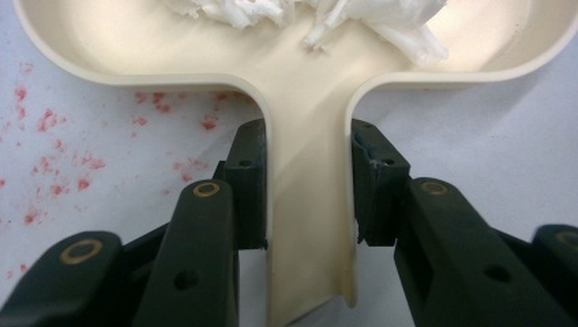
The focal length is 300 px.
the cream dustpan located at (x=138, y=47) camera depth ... 0.10 m
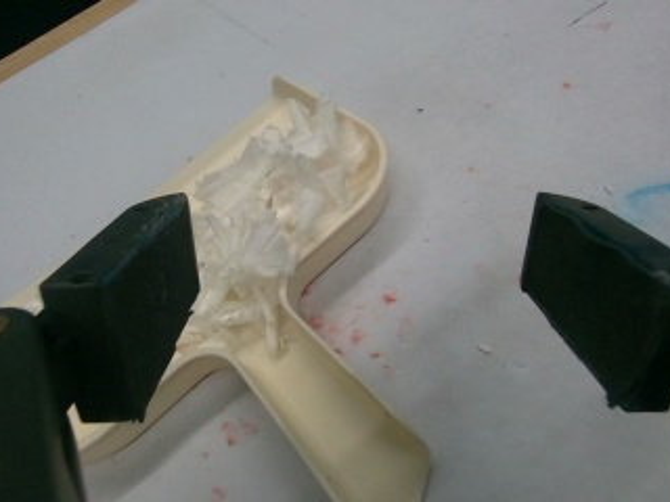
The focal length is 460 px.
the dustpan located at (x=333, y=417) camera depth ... 0.14 m
